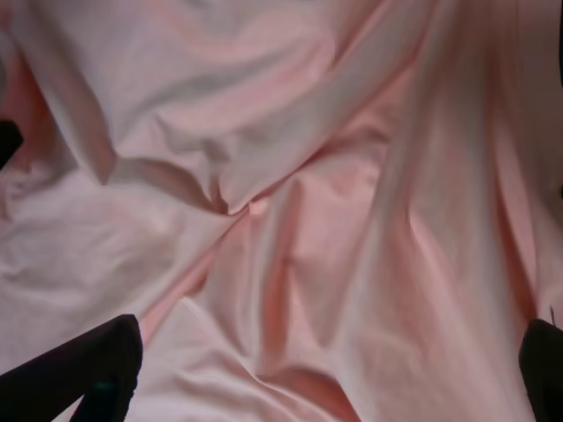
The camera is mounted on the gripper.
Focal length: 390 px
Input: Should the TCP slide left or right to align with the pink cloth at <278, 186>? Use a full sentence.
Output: Relative to the end effector, the pink cloth at <278, 186> falls on the left.
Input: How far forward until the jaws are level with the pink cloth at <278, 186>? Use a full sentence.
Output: The pink cloth at <278, 186> lies ahead of the gripper tips, along the gripper axis, by 4.5 inches.
